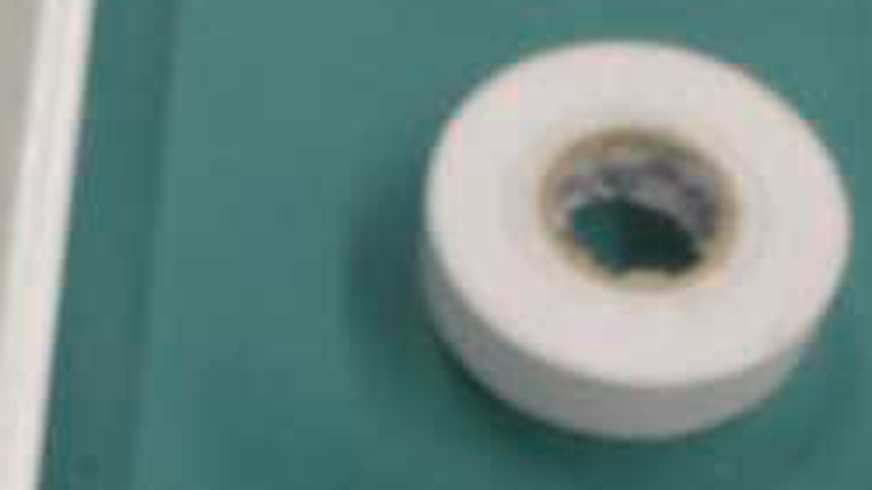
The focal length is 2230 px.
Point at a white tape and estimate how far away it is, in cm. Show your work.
Location: (600, 145)
Endpoints: (425, 239), (849, 239)
Size in pixels = 849 - 425 = 424 px
Real size ≈ 7.7 cm
Distance from the camera = focal length × real size / size in pixels = 2230 × 7.7 / 424 = 40.5 cm
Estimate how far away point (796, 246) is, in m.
0.40
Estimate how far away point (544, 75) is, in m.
0.42
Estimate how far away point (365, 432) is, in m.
0.41
